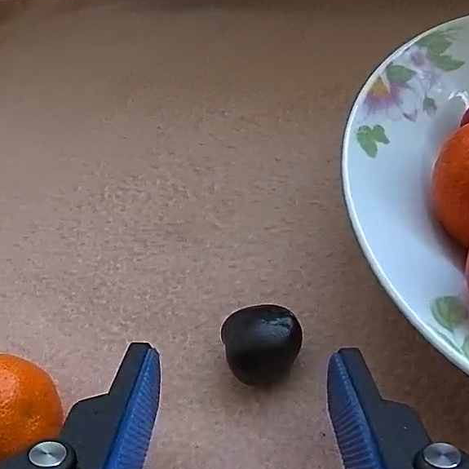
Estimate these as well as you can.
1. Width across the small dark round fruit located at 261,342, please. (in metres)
0.023 metres
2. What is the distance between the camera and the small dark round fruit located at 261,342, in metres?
0.138 metres
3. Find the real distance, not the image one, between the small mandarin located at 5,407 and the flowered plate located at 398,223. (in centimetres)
12.6 centimetres
